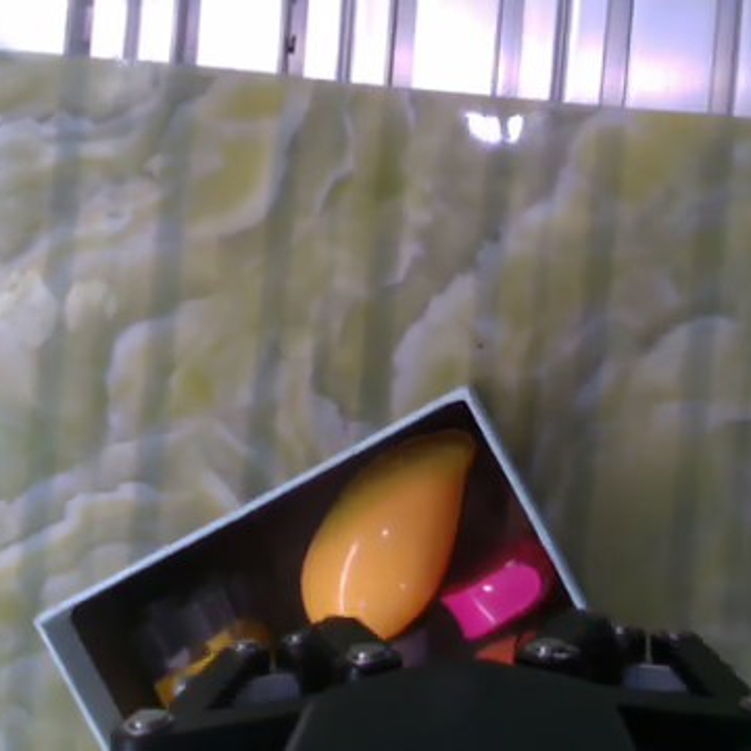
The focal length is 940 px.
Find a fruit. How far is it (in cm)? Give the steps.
Pixel: (386, 533)
Opposite edges: (329, 509), (452, 542)
Span in pixels = √((452 − 329)² + (542 − 509)²) = 127 px
Physical span ≈ 4.3 cm
Depth = focal length × physical span ÷ span in pixels = 940 × 4.3 ÷ 127 = 31.8 cm
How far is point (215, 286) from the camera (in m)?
0.347
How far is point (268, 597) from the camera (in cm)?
34.5
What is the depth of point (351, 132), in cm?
34.6
